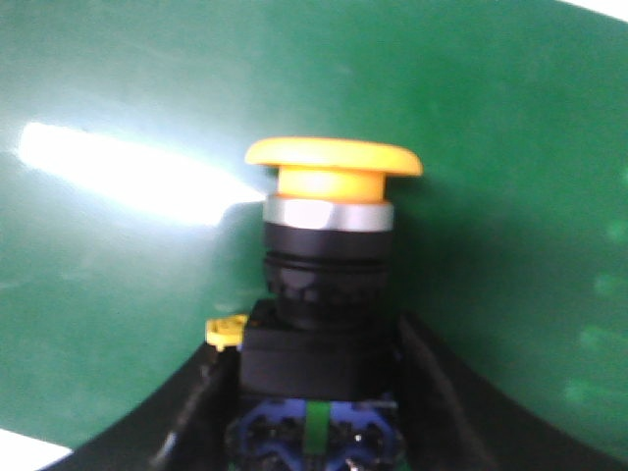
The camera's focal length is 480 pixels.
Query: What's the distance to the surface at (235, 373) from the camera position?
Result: 10 centimetres
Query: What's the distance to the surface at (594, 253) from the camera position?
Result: 13 centimetres
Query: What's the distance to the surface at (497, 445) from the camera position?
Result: 6 centimetres
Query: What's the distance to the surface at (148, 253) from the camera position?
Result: 13 centimetres
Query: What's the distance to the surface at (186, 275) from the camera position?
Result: 13 centimetres
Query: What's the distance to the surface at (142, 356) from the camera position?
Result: 13 centimetres
